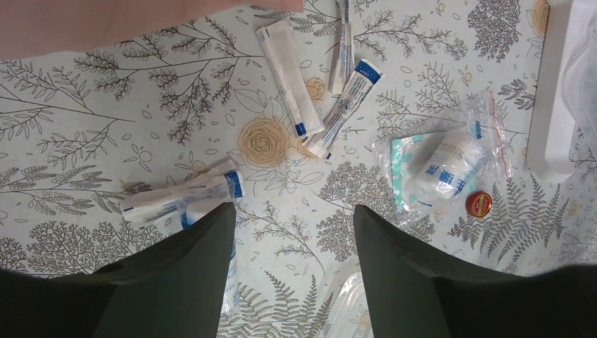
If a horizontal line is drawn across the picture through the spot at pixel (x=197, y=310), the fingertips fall above it.
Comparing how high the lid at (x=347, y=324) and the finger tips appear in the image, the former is lower.
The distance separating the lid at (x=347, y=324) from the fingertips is 0.20 m.
